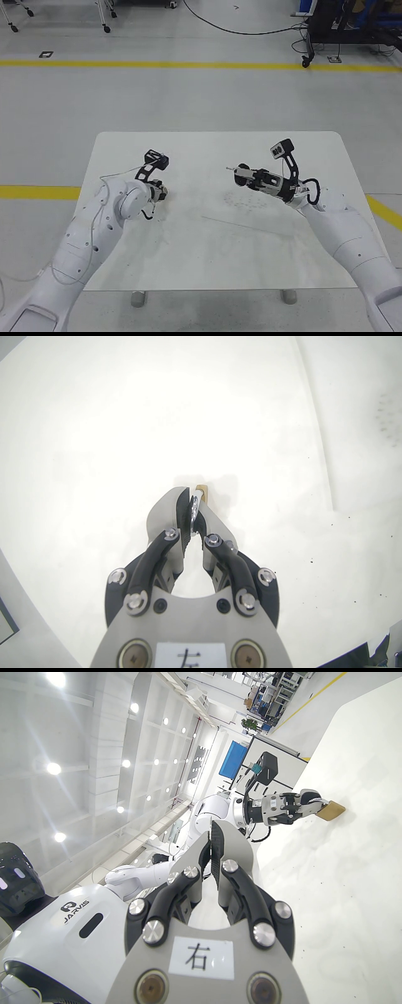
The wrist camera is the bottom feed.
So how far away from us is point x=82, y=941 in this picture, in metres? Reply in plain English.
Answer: Close to 0.31 meters.
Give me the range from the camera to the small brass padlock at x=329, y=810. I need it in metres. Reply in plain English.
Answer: I'd say 0.30 meters.
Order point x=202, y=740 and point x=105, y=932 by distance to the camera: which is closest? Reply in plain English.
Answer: It looks like point x=105, y=932 is nearer.
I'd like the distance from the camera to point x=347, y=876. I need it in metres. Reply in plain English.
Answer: Close to 0.23 meters.
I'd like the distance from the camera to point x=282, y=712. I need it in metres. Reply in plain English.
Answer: Close to 5.05 meters.
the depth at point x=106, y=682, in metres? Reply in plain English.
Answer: 2.43 meters, roughly.
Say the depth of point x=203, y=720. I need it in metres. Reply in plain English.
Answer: It's about 5.92 meters away.
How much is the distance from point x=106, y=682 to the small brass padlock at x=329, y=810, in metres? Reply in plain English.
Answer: Just about 4.00 meters.
